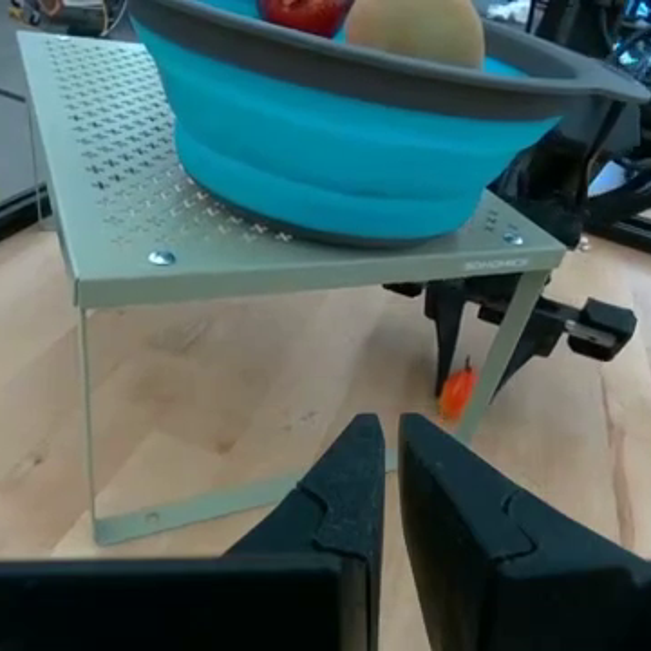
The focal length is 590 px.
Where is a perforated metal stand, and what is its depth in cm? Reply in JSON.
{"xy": [160, 246], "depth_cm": 21.7}
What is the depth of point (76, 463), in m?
0.311
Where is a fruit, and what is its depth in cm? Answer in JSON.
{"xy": [429, 29], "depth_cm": 20.9}
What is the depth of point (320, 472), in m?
0.079
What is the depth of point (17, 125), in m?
2.779
